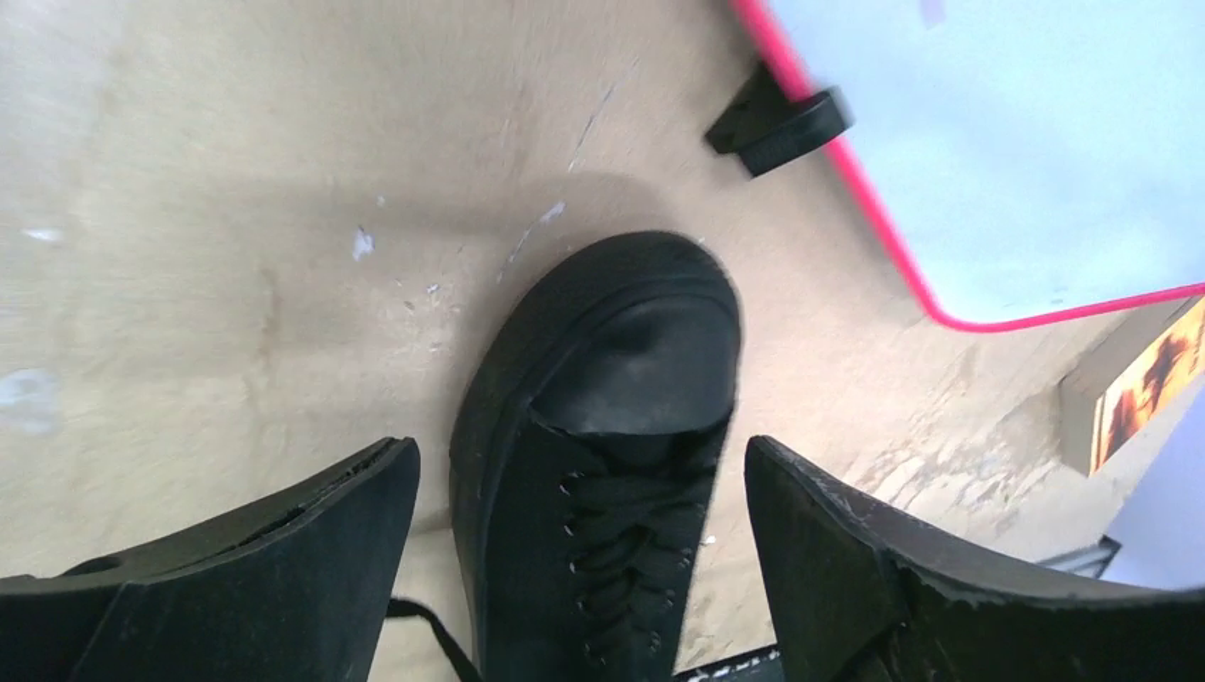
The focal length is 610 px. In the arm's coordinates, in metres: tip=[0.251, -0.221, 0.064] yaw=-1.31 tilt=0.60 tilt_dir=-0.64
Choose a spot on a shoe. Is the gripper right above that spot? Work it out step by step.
Shoe: at (596, 411)
Where the gripper would land: (544, 407)
Error right in the picture ≈ 0.014 m
Error up in the picture ≈ -0.004 m
Picture right, in the arm's axes = (cos(yaw), sin(yaw)) = (cos(-1.31), sin(-1.31)) = (0.258, -0.966)
Picture up, in the arm's axes = (-sin(yaw), cos(yaw)) = (0.966, 0.258)
Move = error right × picture right + error up × picture up = 0.014 × (0.258, -0.966) + (-0.004) × (0.966, 0.258) = (0.000, -0.015) m
Target = tip + move = (0.251, -0.221) + (0.000, -0.015) = (0.251, -0.236) m
Distance to move = √(0.000² + (-0.015)²) = 0.015 m
Lined up (within 0.02 m)? 0.015 < 0.02, so yes
